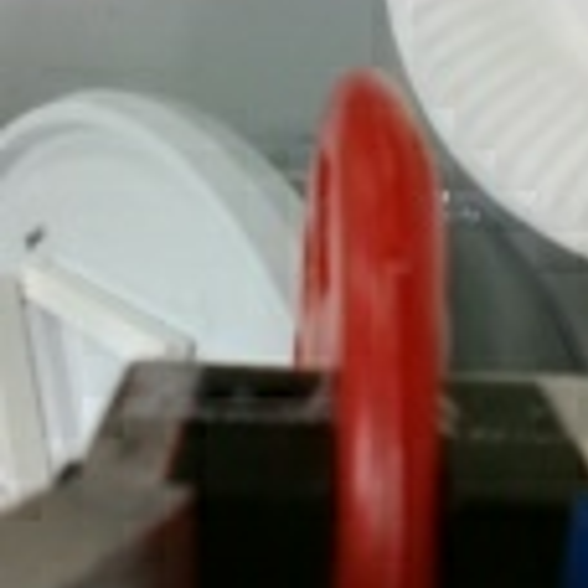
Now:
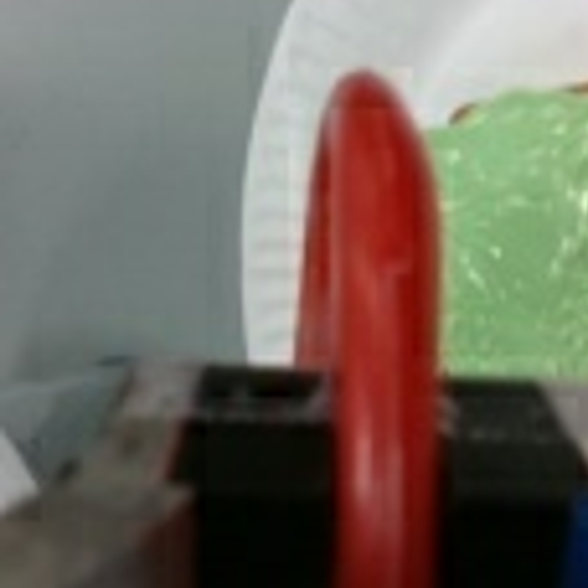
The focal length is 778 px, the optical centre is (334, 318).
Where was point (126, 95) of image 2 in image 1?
out of view
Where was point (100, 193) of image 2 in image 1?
[208, 10]
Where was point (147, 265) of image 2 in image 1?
[265, 54]
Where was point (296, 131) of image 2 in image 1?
out of view
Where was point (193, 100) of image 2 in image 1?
out of view
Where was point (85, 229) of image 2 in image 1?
[195, 52]
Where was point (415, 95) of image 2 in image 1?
out of view
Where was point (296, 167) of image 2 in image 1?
out of view
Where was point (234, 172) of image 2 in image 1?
out of view
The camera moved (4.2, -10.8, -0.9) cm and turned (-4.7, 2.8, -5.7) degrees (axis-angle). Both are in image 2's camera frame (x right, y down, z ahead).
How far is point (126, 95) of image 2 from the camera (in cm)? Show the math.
Same point in image 1: out of view, so can't triangulate
Depth ~ 31.1 cm
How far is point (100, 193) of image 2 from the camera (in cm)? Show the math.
Same point in image 1: (208, 10)
Lens distortion: small
Corrected for the turn = (208, 10) rotated by (4.7, -2.8, 5.7) degrees = (199, -83)
Shift in y = -83 - 193 = -276 px
Pixels from centre = -83 - 318 = -401 px
Depth = (focal length * move down - pixels from centre * move ahead) / shift = (778 * (-10.8) - (-401) * (-0.9)) / (-276) = (-8402.4 - 360.9) / (-276) = -8763.3 / (-276) = 31.8 cm
